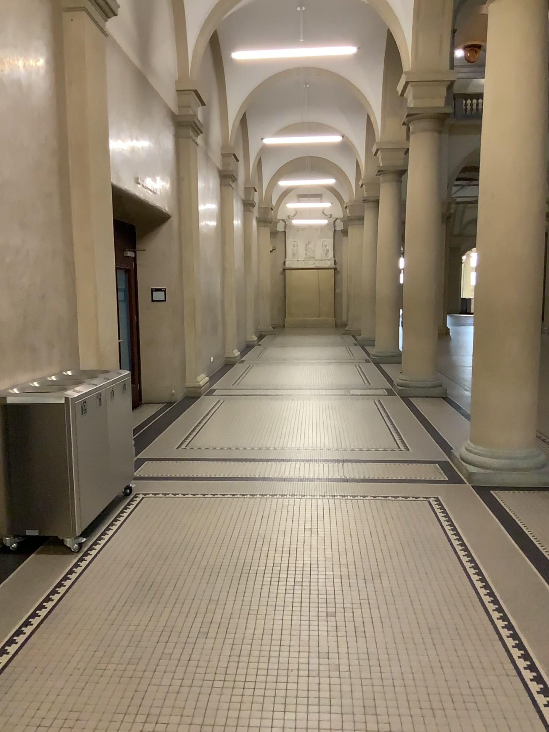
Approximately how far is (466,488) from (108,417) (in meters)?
2.82

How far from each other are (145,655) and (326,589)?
3.36 feet

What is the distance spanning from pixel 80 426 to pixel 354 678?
2238mm

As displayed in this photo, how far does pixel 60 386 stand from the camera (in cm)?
423

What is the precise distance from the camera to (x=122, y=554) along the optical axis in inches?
147

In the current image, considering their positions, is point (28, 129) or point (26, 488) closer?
point (26, 488)

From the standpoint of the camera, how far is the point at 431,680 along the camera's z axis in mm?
2520

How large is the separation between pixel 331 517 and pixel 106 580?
5.33ft

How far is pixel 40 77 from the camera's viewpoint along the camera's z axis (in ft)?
14.4

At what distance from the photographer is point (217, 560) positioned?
3645 millimetres

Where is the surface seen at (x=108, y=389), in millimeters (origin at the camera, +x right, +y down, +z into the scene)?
(-1213, 228, 4473)

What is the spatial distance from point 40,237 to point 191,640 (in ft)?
10.0

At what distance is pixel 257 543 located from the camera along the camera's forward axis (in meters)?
3.88

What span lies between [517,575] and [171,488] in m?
2.70

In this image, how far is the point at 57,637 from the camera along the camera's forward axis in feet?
9.37

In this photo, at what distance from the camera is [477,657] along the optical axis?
2.66 meters

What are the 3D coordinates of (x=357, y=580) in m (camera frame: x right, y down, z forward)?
(0.47, 1.23, 3.37)

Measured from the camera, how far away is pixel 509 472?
4863 millimetres

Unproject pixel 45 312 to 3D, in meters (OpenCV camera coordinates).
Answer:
(-1.72, -0.35, 4.59)
